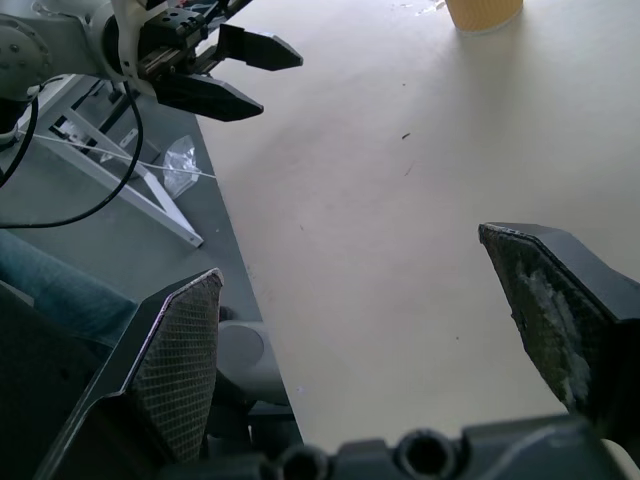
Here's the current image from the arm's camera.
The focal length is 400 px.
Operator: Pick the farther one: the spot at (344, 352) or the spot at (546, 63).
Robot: the spot at (546, 63)
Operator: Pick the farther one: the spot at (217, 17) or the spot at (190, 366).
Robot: the spot at (217, 17)
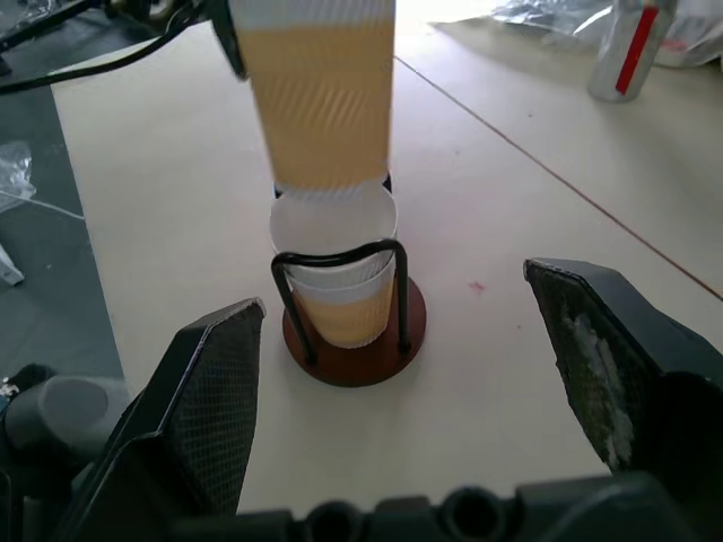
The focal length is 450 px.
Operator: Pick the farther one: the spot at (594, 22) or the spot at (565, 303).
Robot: the spot at (594, 22)
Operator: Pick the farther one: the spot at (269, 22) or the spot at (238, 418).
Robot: the spot at (269, 22)
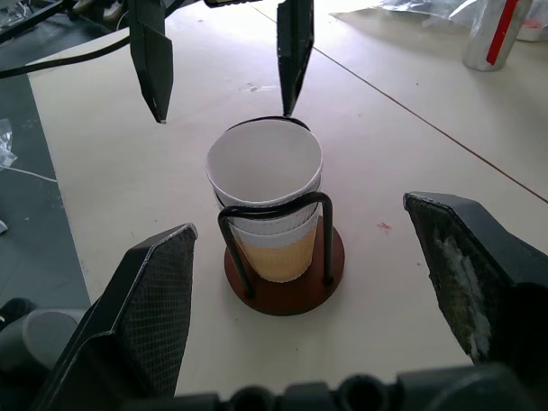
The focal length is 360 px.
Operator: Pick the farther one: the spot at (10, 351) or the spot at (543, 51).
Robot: the spot at (543, 51)
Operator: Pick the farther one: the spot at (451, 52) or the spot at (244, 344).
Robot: the spot at (451, 52)
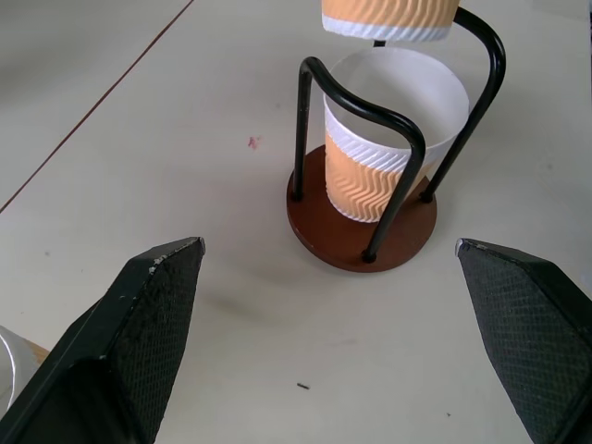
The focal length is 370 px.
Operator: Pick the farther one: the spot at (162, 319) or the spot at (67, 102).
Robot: the spot at (67, 102)
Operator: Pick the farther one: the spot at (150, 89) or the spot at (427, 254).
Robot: the spot at (150, 89)
